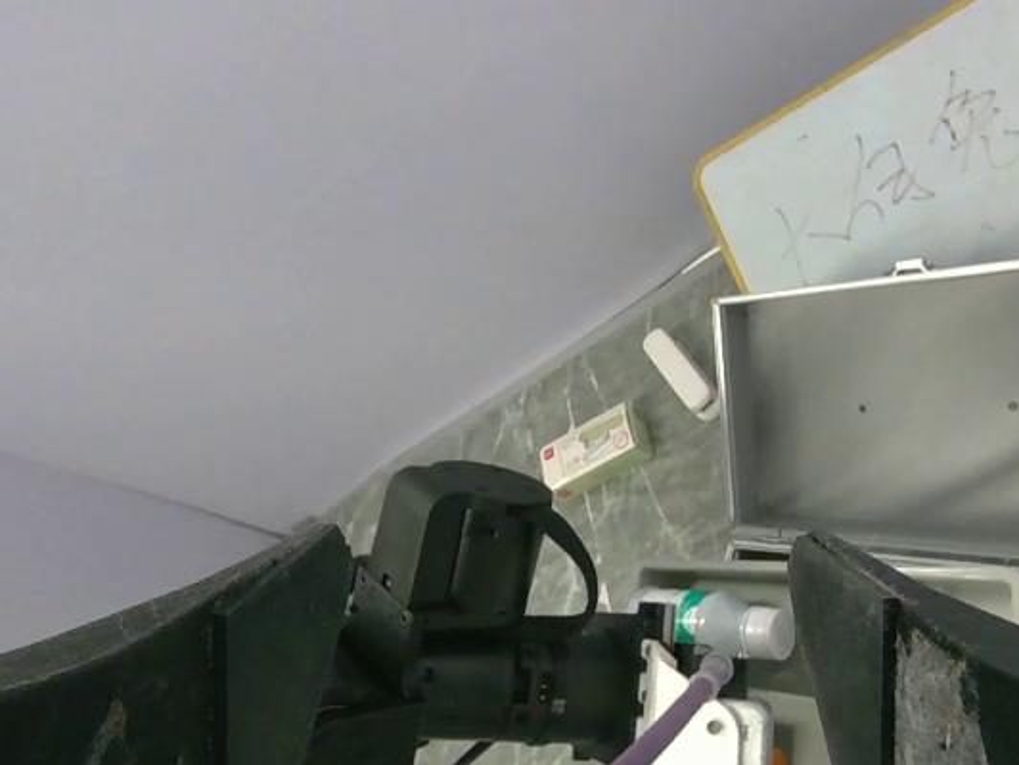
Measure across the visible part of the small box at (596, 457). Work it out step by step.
Physical size ≈ 5.8 cm
Edge pixels: (581, 426), (606, 478)
Size in the image = √((606 − 581)² + (478 − 426)²) = 58 px
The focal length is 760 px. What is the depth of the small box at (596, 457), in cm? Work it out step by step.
Depth = focal length × physical size ÷ size in the image = 760 × 5.8 ÷ 58 = 76.0 cm
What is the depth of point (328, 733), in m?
0.276
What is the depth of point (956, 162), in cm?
55.9
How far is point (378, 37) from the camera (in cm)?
56.7
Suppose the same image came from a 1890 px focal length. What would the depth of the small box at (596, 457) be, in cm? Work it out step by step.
Depth = focal length × physical size ÷ size in the image = 1890 × 5.8 ÷ 58 = 189.0 cm
